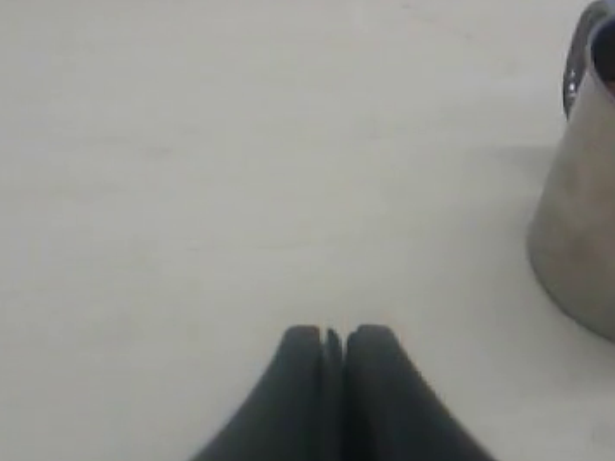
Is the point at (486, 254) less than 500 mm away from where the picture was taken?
yes

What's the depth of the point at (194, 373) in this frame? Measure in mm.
244 mm or so.

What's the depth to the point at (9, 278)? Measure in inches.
10.4 in or so.

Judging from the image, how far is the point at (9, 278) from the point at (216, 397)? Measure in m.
About 0.077 m apart.

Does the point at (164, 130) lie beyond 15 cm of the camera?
yes

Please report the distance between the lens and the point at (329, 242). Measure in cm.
28.5 cm or so.

